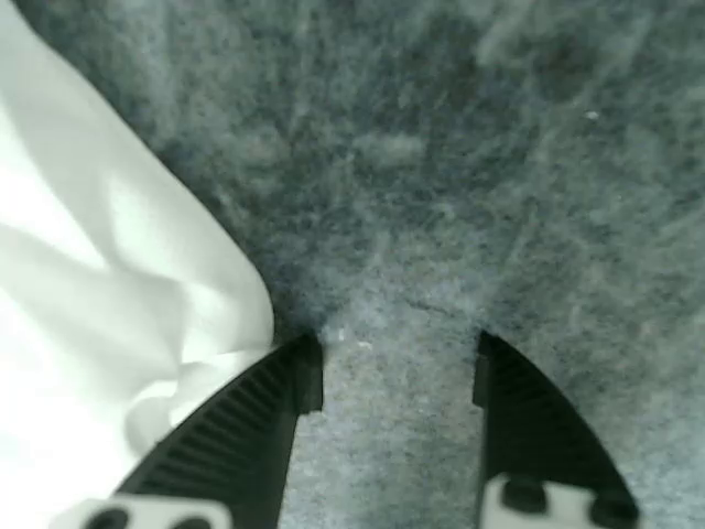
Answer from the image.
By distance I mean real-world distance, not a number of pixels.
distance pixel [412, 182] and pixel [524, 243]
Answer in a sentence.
Measured in 3D, the distance from pixel [412, 182] to pixel [524, 243] is 2.6 cm.

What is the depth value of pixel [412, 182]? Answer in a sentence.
In this image, the depth of pixel [412, 182] is roughly 8.8 cm.

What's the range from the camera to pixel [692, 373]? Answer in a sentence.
Seen from the camera, pixel [692, 373] lies at a depth of 11.9 cm.

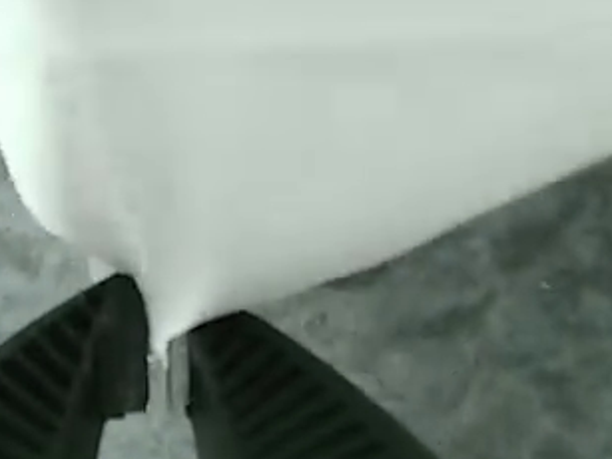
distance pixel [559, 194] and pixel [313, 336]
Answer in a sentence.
Measured in 3D, the distance from pixel [559, 194] to pixel [313, 336] is 5.0 cm.

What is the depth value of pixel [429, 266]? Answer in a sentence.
In this image, the depth of pixel [429, 266] is roughly 16.4 cm.

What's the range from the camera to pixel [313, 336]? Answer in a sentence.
Seen from the camera, pixel [313, 336] lies at a depth of 16.9 cm.

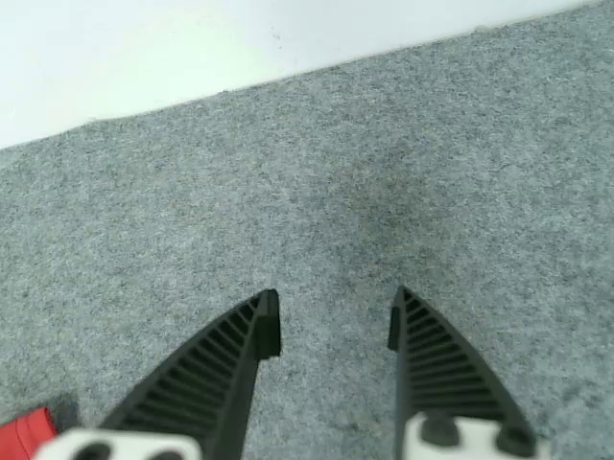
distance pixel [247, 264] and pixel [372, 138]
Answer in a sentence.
Measured in 3D, the distance from pixel [247, 264] to pixel [372, 138] is 13.2 cm.

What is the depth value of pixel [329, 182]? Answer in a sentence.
In this image, the depth of pixel [329, 182] is roughly 31.6 cm.

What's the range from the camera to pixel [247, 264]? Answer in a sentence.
Seen from the camera, pixel [247, 264] lies at a depth of 30.1 cm.

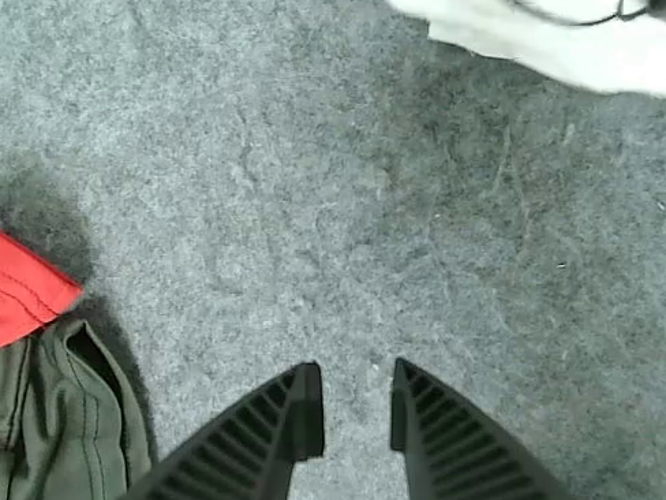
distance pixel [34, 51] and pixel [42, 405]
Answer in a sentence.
Measured in 3D, the distance from pixel [34, 51] to pixel [42, 405] is 15.0 cm.

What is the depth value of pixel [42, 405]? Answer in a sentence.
In this image, the depth of pixel [42, 405] is roughly 26.2 cm.

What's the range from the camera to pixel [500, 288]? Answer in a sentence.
Seen from the camera, pixel [500, 288] lies at a depth of 23.6 cm.

